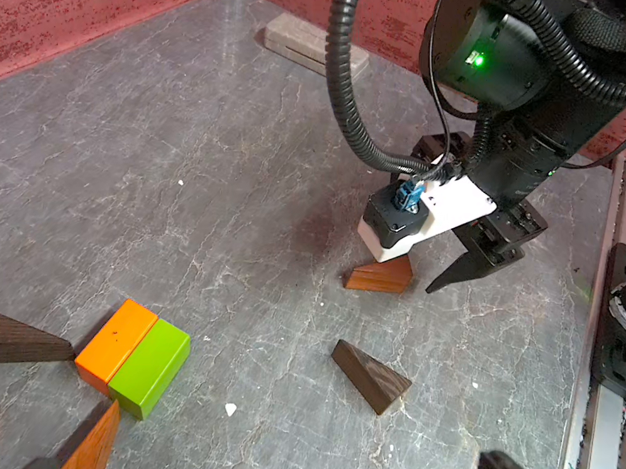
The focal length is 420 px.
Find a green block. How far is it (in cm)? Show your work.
Pixel: (140, 383)
Endpoints: (130, 355), (170, 381)
Span in the image = sqrt((170 - 130)^2 + (381 - 355)^2) = 48 px
Actual span ≈ 3.4 cm
Distance = focal length * actual span / span in the image = 420 * 3.4 / 48 = 29.8 cm
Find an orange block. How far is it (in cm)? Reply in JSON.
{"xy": [102, 357], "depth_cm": 31.1}
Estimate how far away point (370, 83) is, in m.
0.670
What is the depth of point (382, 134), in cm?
59.0
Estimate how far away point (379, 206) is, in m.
0.282
